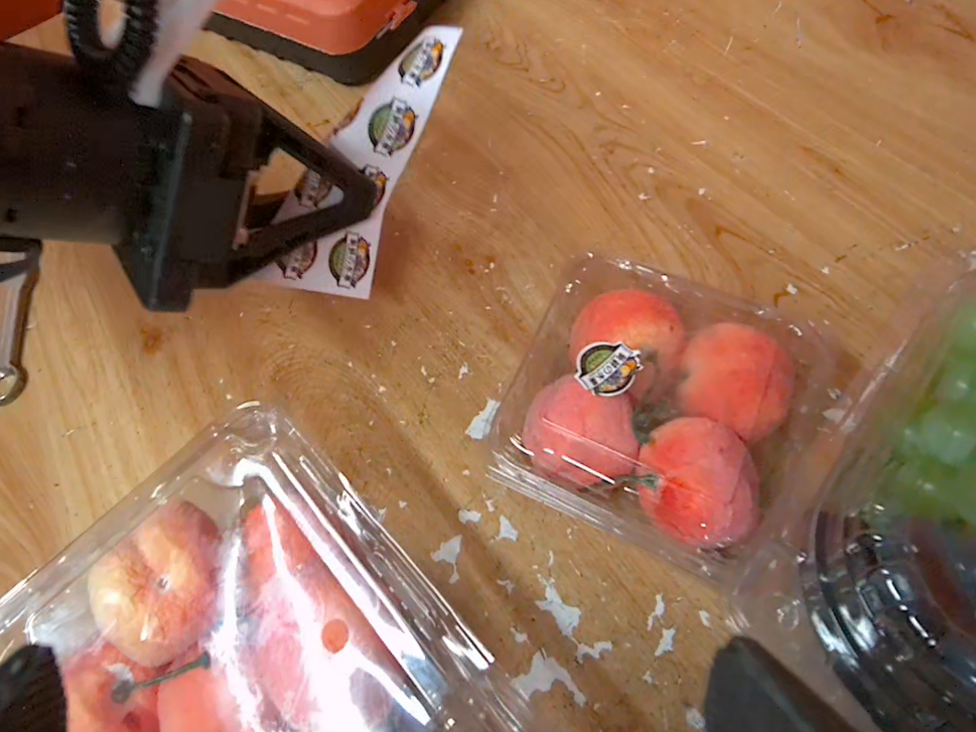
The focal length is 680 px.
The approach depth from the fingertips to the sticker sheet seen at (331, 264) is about 254 millimetres.
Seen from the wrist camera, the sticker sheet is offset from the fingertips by 32 millimetres to the left.
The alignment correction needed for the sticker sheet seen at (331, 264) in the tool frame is 32 millimetres to the left and 54 millimetres down.
